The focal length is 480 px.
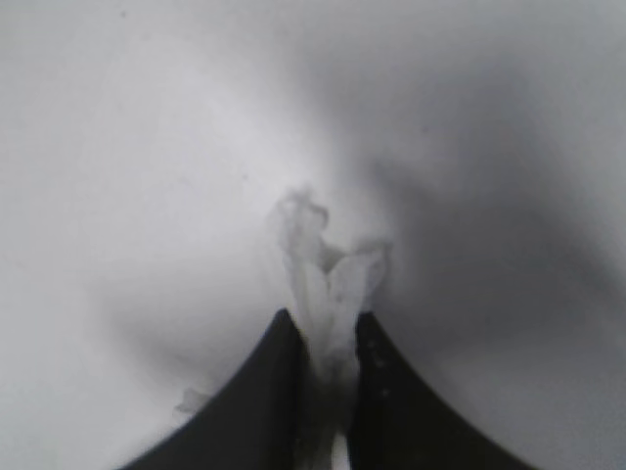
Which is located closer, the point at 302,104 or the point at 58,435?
the point at 302,104

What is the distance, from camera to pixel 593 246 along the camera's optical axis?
0.116m

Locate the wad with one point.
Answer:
(323,265)

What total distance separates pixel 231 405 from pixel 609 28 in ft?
0.355

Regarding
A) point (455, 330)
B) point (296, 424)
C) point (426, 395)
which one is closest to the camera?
point (426, 395)

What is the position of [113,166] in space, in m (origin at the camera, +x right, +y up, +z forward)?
(-0.049, 0.013, 0.120)

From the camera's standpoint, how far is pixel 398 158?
114 mm

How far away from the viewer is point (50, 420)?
0.459ft

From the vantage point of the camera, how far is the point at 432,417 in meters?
0.074

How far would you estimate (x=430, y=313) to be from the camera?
4.87 inches

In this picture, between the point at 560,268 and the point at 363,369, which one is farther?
the point at 560,268

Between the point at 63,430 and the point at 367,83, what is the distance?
0.129 m

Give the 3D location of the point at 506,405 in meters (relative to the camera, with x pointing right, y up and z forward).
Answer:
(0.051, -0.049, 0.128)

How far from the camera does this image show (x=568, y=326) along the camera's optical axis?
0.122m

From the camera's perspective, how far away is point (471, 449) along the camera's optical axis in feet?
0.214

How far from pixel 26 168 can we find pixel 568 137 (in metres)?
0.130

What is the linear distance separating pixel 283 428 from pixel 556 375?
81 millimetres

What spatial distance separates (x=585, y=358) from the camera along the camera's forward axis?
12.4cm
